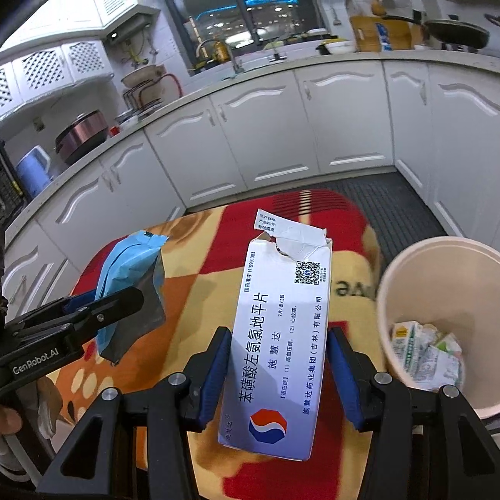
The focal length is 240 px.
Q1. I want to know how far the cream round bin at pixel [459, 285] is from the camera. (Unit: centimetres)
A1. ~32.0cm

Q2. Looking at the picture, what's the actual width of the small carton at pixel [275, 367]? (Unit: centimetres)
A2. ~4.3cm

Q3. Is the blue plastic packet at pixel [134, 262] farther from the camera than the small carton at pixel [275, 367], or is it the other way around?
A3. the blue plastic packet

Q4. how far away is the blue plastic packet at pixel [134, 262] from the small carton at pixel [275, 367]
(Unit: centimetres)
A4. ~11.0cm

